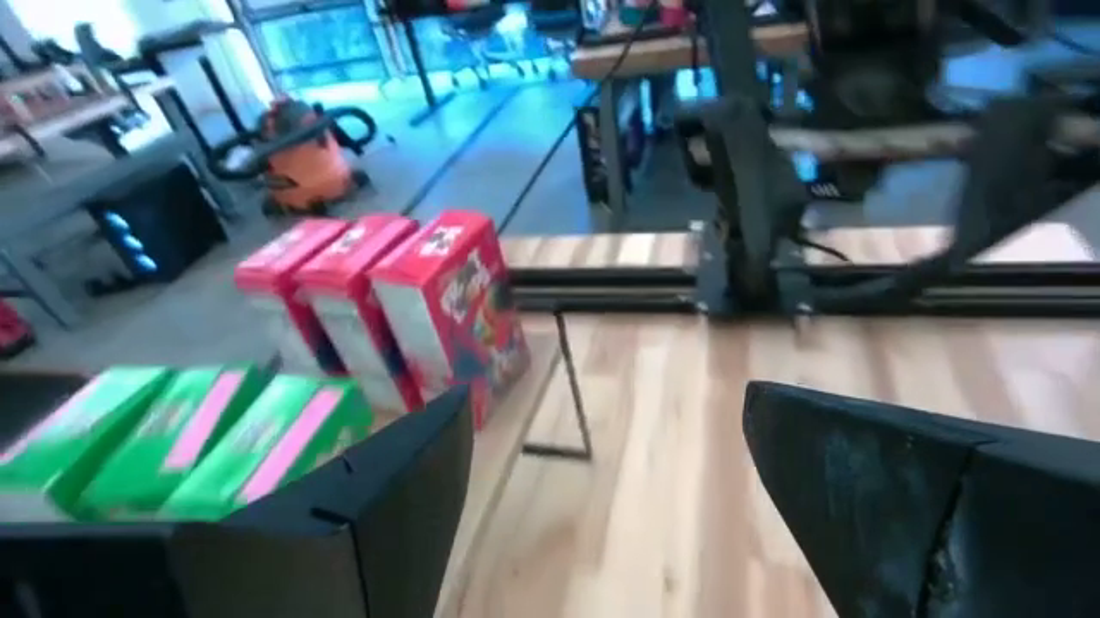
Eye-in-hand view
Can u tell how long the red box seen at 440,275 is
Answer in a sentence.
It's 12.2 cm long.

Does the width of the red box seen at 440,275 exceed 10 cm? Reply YES or NO.
NO

For the green box seen at 306,419 and the red box seen at 440,275, which is farther from the camera? Tell me briefly.
Probably the red box.

